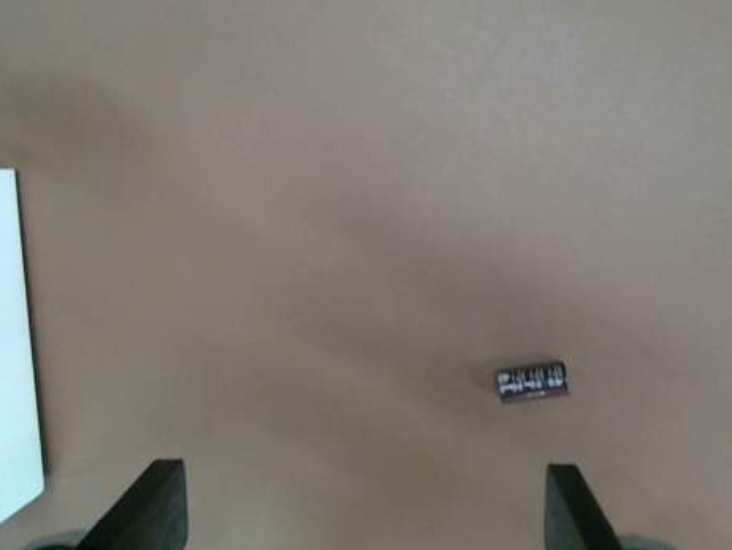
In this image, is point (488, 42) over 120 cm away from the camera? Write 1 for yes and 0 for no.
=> 0
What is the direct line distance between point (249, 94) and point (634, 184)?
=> 35 cm.
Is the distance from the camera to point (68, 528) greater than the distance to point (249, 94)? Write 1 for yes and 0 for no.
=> 1
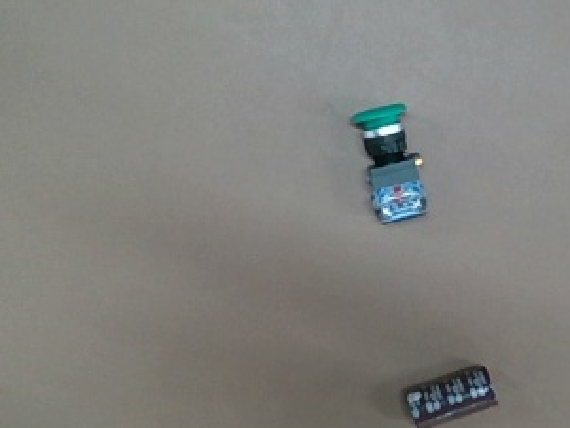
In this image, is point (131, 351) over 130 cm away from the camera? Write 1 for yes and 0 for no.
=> 0
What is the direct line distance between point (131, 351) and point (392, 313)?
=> 20 cm.
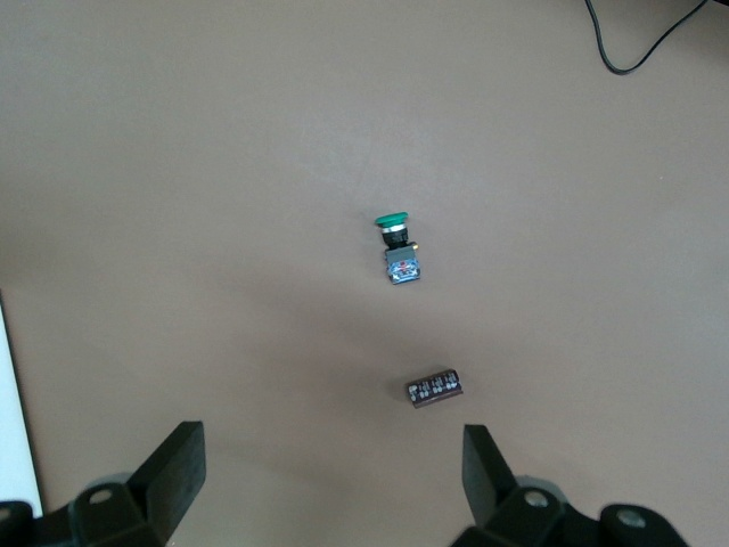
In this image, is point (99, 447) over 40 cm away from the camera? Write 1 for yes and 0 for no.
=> 1
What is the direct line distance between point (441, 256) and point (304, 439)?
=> 29 cm.
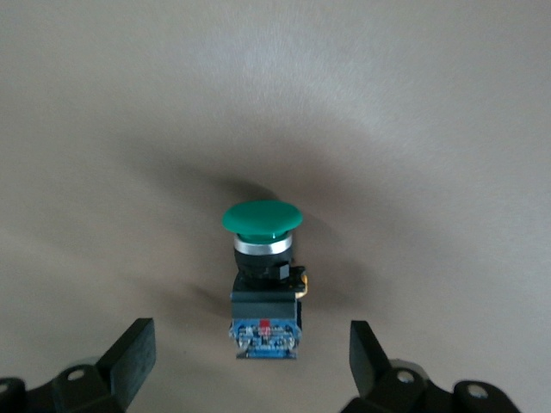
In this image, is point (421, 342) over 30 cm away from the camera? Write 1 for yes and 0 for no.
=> 0
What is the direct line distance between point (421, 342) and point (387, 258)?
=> 6 cm.
